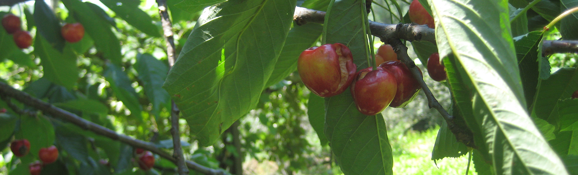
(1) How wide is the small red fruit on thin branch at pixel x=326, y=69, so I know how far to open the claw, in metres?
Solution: Roughly 0.025 metres.
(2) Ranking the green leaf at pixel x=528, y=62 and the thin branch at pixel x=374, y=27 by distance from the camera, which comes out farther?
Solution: The thin branch is farther.
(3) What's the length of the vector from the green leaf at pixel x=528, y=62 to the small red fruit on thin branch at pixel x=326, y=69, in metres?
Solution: About 0.081 metres.
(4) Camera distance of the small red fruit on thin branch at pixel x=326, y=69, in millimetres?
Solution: Its depth is about 179 millimetres.
